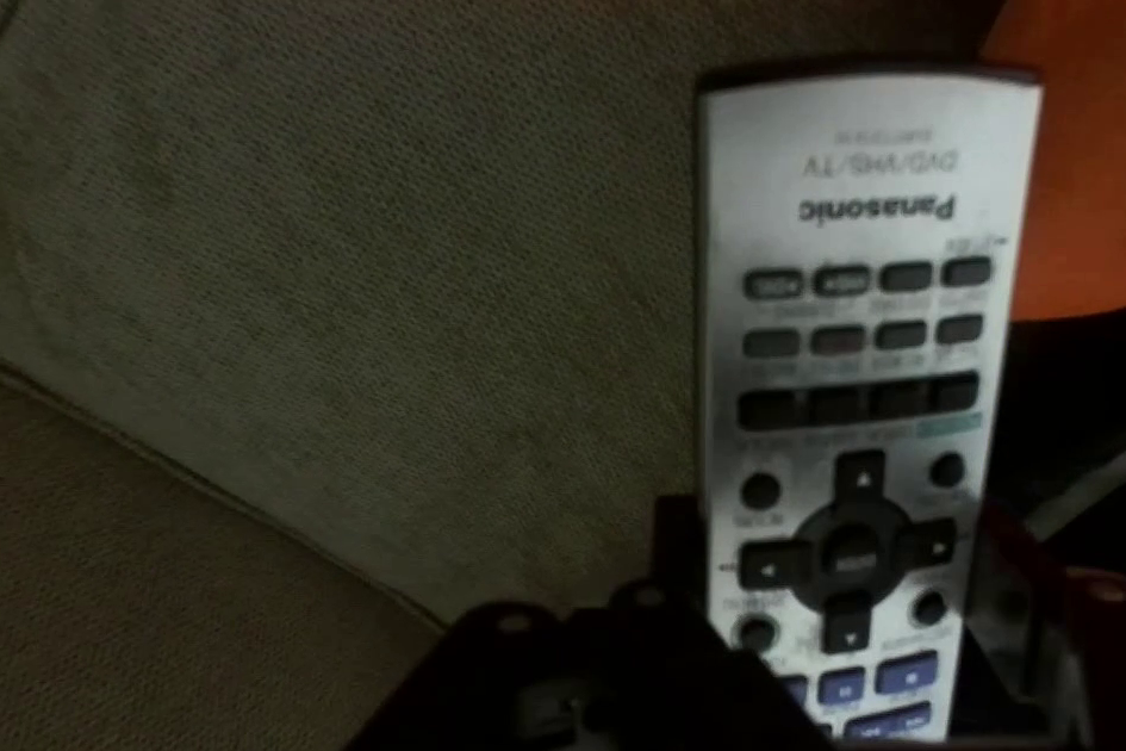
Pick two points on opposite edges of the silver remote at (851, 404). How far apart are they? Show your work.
Real size ~ 4.9 cm
Opposite edges: (700, 404), (994, 404)
Size in pixels = 994 - 700 = 294 px
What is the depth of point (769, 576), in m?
0.147
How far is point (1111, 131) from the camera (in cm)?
21.6
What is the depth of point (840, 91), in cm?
11.9
